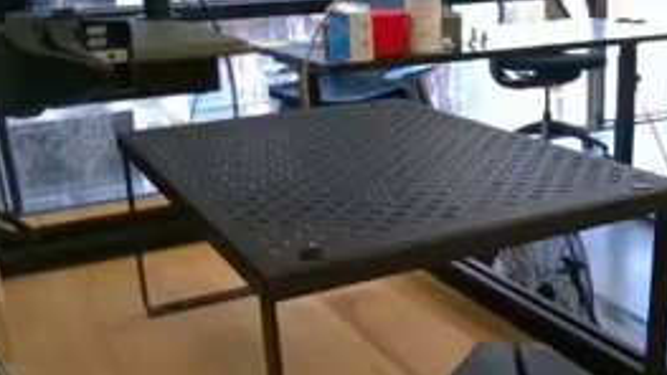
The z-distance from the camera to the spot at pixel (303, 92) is 268.3 cm.
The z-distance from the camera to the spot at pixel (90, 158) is 307.7 cm.
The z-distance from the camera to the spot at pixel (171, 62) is 110.9 cm.
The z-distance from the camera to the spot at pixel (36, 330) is 61.7 cm.
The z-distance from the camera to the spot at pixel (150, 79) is 110.6 cm.
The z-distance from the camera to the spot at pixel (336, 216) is 37.5 cm.
